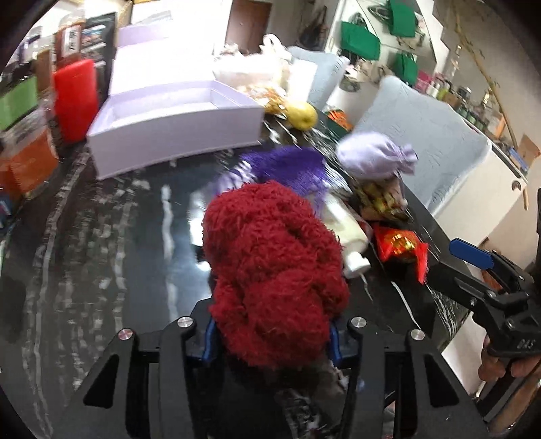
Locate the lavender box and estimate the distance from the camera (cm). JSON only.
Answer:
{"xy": [176, 128], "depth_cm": 20.1}

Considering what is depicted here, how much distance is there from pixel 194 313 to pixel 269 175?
0.099 meters

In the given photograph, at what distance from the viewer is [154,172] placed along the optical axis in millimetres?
202

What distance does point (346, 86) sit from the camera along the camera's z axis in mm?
1705

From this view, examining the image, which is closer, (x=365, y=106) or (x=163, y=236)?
(x=163, y=236)

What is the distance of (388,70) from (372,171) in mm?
2578

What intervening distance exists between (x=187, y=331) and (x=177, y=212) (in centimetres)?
12.4

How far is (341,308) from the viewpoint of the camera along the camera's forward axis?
0.251ft

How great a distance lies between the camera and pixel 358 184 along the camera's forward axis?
193 millimetres

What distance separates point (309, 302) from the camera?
6.7 centimetres

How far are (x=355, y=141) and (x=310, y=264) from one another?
138 millimetres

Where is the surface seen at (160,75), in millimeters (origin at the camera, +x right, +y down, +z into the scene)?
(-222, -314, 294)

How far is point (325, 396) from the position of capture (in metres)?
0.095

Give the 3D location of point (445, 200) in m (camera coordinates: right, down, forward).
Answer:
(0.466, -0.073, 0.398)

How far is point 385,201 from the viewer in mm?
170

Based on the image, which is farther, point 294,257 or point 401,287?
point 401,287

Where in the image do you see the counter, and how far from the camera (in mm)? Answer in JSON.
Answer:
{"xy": [101, 253], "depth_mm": 128}

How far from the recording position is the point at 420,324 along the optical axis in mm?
135
